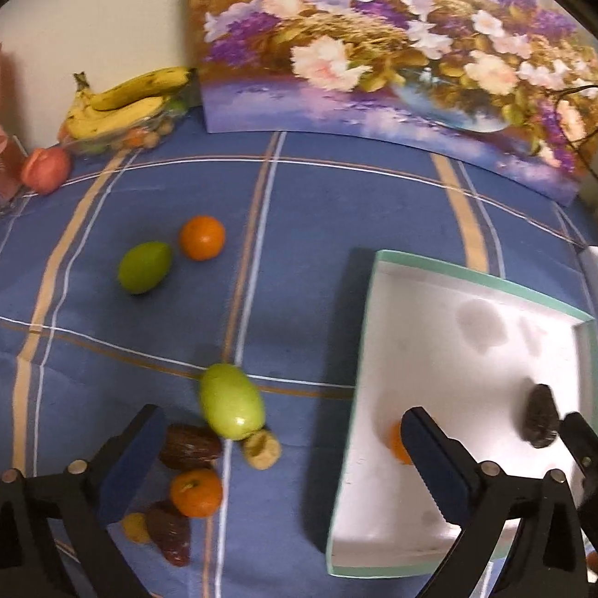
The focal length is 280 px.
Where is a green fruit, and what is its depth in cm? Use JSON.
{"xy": [231, 401], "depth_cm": 16.1}
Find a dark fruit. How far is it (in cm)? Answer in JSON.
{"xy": [190, 447], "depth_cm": 15.9}
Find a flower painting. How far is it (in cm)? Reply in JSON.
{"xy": [390, 92], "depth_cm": 22.5}
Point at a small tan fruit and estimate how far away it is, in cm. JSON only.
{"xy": [262, 449], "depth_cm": 16.3}
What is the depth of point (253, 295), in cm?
21.9
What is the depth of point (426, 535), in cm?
14.8
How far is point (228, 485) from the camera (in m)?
0.172
